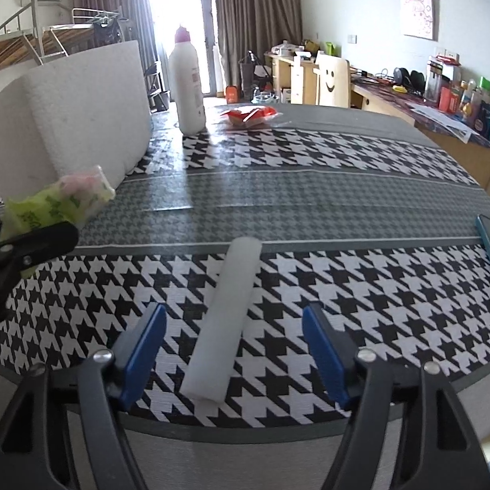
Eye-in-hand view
Question: Hey, how wide's the white foam roll at column 225, row 322 (centimeters)? No need to be exact. Leave out the unit.
Answer: 2

Question: Estimate depth: the white foam roll at column 225, row 322. Measure in centimeters. No need to be exact. Leave out the unit.
Answer: 13

